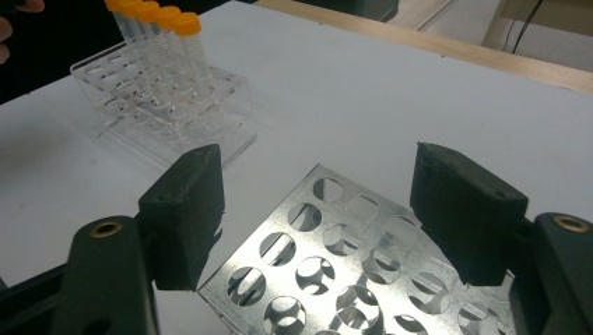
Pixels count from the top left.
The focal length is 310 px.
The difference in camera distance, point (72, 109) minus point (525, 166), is 79 millimetres.
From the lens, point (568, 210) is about 249 millimetres away.
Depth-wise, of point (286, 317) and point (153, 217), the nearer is point (153, 217).
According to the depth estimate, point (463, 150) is 298 millimetres from the camera.
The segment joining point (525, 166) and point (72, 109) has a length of 493 millimetres.
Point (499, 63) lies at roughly 437 millimetres from the camera.
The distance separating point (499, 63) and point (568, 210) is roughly 274 millimetres.
